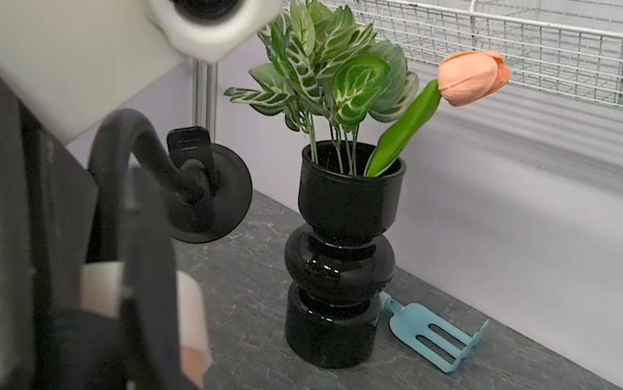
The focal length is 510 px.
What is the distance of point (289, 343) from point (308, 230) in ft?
0.363

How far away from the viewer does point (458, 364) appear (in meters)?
0.509

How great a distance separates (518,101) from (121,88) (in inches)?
20.73

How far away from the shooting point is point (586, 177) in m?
0.528

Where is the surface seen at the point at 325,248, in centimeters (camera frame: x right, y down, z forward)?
(1.2, 4.4, 46.5)

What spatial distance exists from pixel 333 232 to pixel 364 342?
112 millimetres

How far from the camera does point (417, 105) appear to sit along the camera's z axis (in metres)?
0.401

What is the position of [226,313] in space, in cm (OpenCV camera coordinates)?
(-9.3, 11.9, 55.6)

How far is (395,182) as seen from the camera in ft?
1.443

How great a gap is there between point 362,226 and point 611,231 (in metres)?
0.264

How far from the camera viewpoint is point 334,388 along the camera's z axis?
47.3 centimetres

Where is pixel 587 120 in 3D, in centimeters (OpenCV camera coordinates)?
(27.5, -7.0, 52.2)

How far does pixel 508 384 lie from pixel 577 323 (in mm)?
111

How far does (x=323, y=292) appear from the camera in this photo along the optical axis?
0.464m

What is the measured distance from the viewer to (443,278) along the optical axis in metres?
0.648

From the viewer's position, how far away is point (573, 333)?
0.554m

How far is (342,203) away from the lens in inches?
17.13

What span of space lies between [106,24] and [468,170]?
551 millimetres
